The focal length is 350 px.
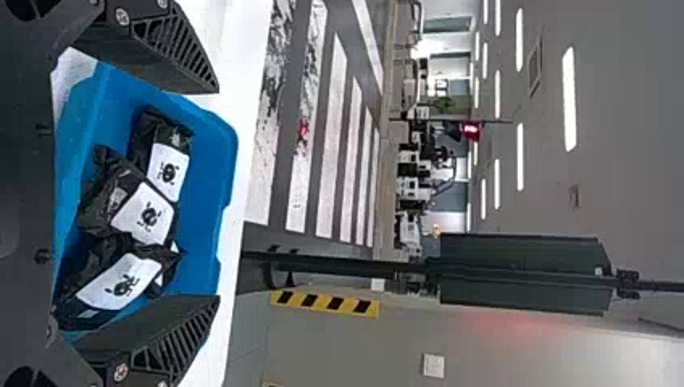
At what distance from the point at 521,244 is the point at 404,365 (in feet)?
3.763

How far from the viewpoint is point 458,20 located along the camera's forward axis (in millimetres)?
8117

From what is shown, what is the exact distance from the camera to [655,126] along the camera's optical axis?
262.5 centimetres

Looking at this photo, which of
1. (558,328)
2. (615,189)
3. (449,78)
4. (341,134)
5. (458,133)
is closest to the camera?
(558,328)

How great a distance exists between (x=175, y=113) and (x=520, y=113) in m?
7.192

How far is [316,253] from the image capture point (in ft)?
11.692

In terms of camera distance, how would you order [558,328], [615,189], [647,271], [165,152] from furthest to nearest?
1. [615,189]
2. [647,271]
3. [558,328]
4. [165,152]

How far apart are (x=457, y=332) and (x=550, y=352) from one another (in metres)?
0.539

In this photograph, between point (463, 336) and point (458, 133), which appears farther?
point (458, 133)

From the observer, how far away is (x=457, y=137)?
23.497ft

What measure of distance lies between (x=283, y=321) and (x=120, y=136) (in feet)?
7.452

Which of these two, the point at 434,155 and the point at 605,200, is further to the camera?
the point at 434,155

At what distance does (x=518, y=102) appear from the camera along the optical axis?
265.11 inches

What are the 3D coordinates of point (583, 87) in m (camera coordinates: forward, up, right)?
(3.903, 1.171, 2.648)

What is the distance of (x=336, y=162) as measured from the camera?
4.130 m

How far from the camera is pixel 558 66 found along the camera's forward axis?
15.399ft

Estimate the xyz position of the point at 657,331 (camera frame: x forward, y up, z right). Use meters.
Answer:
(2.162, -0.867, 1.923)

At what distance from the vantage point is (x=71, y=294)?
0.345 meters

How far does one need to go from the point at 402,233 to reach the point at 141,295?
908.7cm

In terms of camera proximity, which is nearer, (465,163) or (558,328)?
(558,328)

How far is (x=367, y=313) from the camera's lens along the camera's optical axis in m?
2.358

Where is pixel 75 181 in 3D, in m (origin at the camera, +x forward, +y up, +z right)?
(0.307, 0.009, -0.241)

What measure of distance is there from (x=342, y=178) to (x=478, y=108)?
510.3cm
